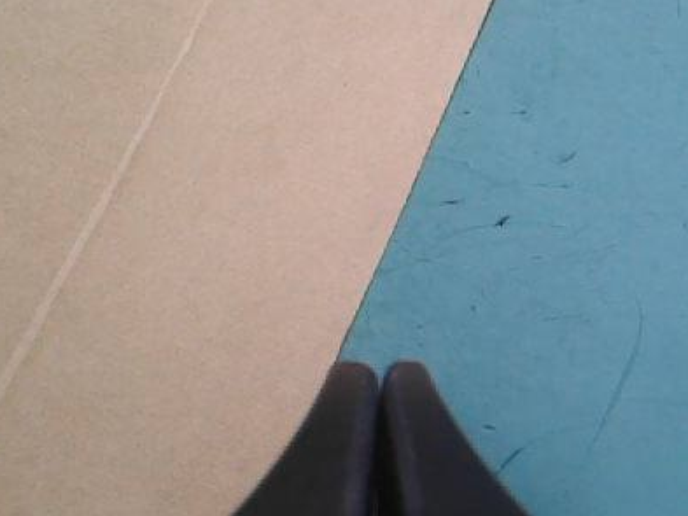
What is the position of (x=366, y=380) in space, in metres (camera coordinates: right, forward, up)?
(0.003, 0.113, -0.016)

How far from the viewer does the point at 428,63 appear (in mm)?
319

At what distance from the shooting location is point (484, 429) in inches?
11.41

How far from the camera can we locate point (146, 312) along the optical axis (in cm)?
30.7

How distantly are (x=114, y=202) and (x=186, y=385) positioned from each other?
72 mm

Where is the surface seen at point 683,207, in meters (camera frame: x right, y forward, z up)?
(0.119, 0.300, 0.018)

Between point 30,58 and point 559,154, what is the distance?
0.202 metres

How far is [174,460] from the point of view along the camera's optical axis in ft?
0.967

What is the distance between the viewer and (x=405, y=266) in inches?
11.94

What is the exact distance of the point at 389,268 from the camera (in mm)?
304

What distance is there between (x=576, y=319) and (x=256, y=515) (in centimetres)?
23.0

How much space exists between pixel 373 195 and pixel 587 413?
104mm

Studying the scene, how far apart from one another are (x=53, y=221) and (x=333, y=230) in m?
0.102

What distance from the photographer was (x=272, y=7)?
0.329 meters

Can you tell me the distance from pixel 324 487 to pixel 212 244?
0.229 meters

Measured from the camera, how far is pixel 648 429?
28.6 centimetres

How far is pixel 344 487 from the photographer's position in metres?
0.088

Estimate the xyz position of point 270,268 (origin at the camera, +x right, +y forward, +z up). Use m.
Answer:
(-0.026, 0.307, -0.004)
